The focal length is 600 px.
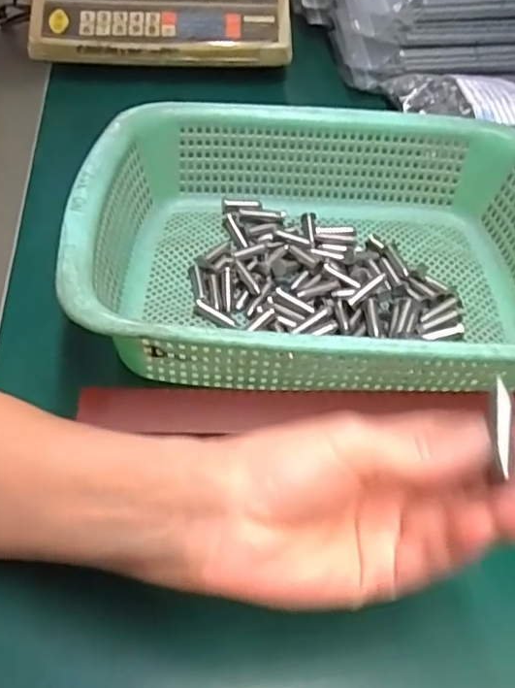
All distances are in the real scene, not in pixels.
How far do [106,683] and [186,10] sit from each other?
56.1 centimetres

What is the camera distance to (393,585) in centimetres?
22.1

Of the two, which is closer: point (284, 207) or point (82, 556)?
point (82, 556)

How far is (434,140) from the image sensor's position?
41.7 cm

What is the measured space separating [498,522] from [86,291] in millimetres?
198

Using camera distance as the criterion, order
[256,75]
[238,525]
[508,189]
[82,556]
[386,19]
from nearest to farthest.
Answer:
[238,525]
[82,556]
[508,189]
[386,19]
[256,75]

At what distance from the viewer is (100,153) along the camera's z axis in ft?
1.17

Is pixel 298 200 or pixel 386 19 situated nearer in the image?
pixel 298 200

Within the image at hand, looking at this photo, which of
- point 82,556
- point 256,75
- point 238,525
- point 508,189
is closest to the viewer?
point 238,525

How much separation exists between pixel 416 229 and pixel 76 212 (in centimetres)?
25.4

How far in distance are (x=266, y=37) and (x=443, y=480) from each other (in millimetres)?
498

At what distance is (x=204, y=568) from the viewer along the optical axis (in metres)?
0.21

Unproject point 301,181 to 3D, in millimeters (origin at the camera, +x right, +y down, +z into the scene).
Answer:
(33, -122, 442)

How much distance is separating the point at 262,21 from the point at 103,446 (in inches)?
19.29

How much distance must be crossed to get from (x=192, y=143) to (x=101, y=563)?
0.29 m

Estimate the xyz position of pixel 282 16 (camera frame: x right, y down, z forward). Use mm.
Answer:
(25, -325, 571)

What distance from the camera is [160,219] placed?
1.404 feet

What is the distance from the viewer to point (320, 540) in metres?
0.22

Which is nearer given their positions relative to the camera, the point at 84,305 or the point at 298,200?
the point at 84,305

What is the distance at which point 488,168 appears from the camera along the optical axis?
0.42 metres

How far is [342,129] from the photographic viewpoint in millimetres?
416

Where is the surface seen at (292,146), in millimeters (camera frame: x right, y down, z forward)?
(25, -142, 421)

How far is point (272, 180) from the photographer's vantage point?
0.44 metres
